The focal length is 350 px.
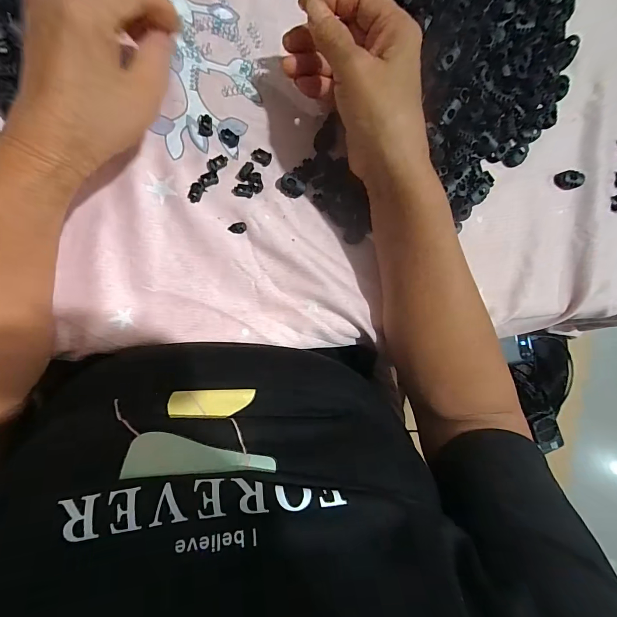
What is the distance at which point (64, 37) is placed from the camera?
203 mm

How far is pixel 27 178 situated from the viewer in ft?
0.713

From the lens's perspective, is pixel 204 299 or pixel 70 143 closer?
pixel 70 143

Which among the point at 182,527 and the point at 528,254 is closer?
the point at 182,527

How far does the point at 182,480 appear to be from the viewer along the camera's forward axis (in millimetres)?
168

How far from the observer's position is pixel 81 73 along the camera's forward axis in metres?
0.211

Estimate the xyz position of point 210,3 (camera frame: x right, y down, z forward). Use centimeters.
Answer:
(-8.2, -25.8, 31.7)

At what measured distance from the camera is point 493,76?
0.319 meters

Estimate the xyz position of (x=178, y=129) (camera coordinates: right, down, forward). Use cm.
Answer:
(-10.8, -14.9, 30.7)

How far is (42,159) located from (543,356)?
68.6 cm

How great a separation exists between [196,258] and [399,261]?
168 mm

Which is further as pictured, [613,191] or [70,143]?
[613,191]

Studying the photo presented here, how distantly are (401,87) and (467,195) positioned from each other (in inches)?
5.31

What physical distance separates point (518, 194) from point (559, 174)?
0.164 feet

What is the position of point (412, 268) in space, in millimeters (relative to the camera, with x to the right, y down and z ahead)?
(80, -30, 273)

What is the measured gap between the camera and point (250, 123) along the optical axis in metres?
0.318

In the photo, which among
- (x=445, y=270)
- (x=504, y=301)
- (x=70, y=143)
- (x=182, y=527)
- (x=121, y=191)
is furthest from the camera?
(x=504, y=301)

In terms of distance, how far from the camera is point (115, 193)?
0.294 metres

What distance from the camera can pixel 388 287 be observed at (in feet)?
0.978

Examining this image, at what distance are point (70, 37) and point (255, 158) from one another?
0.140 m

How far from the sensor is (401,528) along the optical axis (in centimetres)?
17.4

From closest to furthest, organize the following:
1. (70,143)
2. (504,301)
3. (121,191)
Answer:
1. (70,143)
2. (121,191)
3. (504,301)

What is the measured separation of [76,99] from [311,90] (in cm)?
16.5
